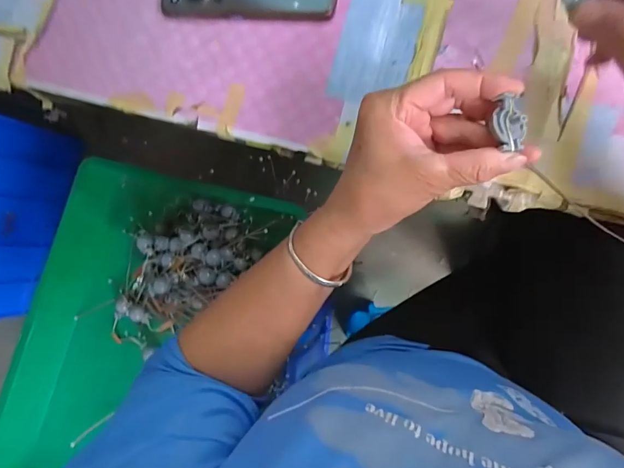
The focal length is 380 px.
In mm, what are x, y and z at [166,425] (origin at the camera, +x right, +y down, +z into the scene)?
(-91, 120, 254)

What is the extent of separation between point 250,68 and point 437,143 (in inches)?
7.59

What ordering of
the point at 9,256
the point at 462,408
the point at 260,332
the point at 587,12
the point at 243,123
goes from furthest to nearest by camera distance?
the point at 9,256
the point at 243,123
the point at 260,332
the point at 462,408
the point at 587,12

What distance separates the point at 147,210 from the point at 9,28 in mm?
295

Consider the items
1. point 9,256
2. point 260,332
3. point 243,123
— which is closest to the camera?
point 260,332

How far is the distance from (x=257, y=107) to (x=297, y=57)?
0.191 feet

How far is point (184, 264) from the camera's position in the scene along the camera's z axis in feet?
1.941

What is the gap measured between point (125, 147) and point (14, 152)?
27.9cm

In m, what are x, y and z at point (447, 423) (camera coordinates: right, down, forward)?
(0.089, 0.123, 0.251)

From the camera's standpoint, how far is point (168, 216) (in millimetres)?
633

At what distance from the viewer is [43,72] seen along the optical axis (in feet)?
1.327

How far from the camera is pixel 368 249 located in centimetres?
103.6

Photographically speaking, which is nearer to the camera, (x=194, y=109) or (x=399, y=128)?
(x=399, y=128)

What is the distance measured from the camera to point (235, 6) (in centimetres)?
35.2

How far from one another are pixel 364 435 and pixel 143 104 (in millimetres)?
343

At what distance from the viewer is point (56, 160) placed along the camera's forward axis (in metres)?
1.281

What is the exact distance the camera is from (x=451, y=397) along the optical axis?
281 millimetres

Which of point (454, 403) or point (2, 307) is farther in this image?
point (2, 307)

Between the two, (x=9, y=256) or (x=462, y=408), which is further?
(x=9, y=256)

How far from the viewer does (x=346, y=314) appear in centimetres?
104.1

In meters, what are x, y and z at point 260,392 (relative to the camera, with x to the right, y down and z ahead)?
(-0.043, 0.137, 0.342)

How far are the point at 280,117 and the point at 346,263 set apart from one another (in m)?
0.148

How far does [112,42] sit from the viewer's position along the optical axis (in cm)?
38.4
